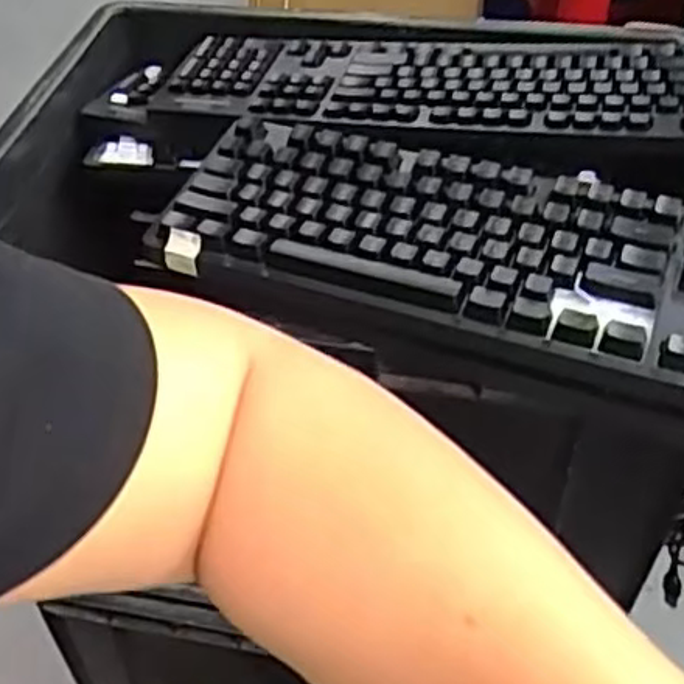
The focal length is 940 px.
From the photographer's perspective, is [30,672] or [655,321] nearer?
[655,321]

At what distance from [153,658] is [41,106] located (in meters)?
0.580

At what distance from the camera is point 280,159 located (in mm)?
595

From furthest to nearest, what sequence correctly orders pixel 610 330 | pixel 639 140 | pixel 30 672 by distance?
pixel 30 672 → pixel 639 140 → pixel 610 330

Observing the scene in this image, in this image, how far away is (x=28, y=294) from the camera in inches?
9.12

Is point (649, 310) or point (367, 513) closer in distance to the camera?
point (367, 513)

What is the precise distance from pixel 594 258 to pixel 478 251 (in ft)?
0.205

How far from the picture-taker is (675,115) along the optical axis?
688mm

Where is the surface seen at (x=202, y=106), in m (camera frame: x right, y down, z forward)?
(-0.117, -0.197, 0.787)

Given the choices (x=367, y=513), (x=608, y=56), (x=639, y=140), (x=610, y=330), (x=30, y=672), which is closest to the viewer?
(x=367, y=513)

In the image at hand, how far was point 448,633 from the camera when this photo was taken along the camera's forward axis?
0.230 metres

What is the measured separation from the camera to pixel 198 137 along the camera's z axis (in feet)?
2.556

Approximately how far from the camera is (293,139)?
606 mm

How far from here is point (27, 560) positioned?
223mm

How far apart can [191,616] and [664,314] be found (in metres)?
0.513

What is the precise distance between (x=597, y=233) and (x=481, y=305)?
0.082m

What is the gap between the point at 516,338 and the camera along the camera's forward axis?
49.6 cm

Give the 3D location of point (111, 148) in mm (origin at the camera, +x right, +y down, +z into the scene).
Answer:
(-199, -167, 806)

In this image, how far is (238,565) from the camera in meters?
0.260

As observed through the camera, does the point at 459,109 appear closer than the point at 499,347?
No

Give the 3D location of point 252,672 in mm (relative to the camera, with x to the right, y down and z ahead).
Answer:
(-95, 353, 992)

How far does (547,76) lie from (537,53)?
2.8 centimetres
